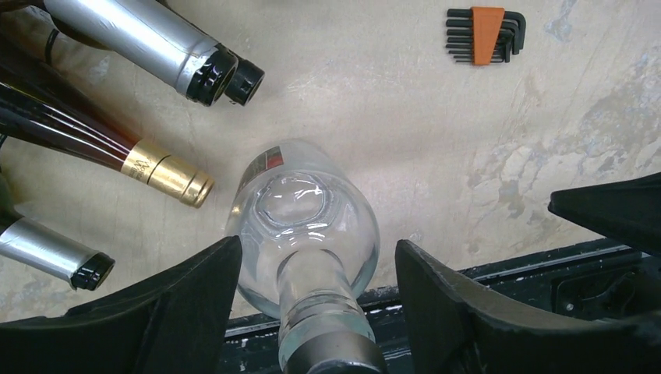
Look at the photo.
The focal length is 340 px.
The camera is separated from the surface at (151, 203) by 0.30 m.
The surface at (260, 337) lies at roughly 0.36 m from the camera.
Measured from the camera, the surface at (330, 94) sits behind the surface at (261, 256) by 0.14 m.
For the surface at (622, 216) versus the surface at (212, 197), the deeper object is the surface at (212, 197).
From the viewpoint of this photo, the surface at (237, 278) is 0.14 m away.
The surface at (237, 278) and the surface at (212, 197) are 0.19 m apart.
